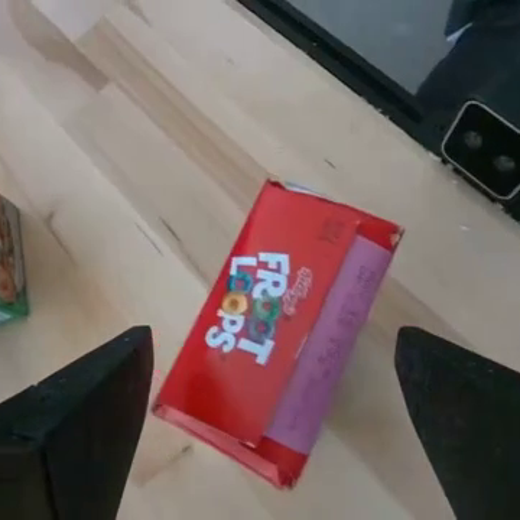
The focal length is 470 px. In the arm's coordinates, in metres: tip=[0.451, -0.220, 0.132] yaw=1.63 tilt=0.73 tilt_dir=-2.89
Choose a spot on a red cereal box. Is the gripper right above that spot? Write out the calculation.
Red cereal box: pixel (288, 340)
Going straight down, the gripper lands at: (277, 348)
Offset right in the picture ≈ 0.003 m
Offset up in the picture ≈ 0.002 m
Picture right, in the arm's axes = (cos(yaw), sin(yaw)) = (cos(1.63), sin(1.63)) = (-0.059, 0.998)
Picture up, in the arm's axes = (-sin(yaw), cos(yaw)) = (-0.998, -0.059)
Move = offset right * picture right + offset up * picture up = 0.003 * (-0.059, 0.998) + 0.002 * (-0.998, -0.059) = (-0.002, 0.003) m
Target = tip + move = (0.451, -0.220) + (-0.002, 0.003) = (0.449, -0.217) m
Distance to move = sqrt((-0.002)^2 + 0.003^2) = 0.004 m
Lined up (within 0.02 m)? 0.004 < 0.02, so yes
